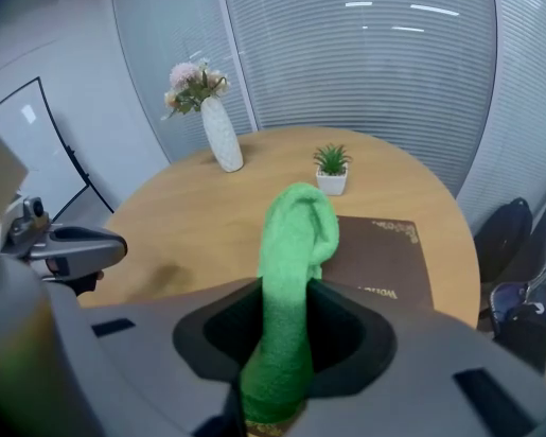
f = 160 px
Please report how much more distance separates the camera from pixel (233,153) than from pixel (288,233). (Unit: cm)
30.0 cm
Pixel (186,256) and pixel (314,171): how much farther off is the second one, in cm?
9.0 cm
Please identify which of pixel (236,322) and pixel (151,217) is nearest the camera.
Pixel (236,322)
What is the true 3D distance from pixel (186,256) to pixel (236,322), in cm?
22.9 cm
Tell me the distance from the viewpoint to pixel (295,175). (Unit: cm)
35.4 cm
What's the straight distance from pixel (233,153) over to pixel (295,175), in cm?
18.0 cm
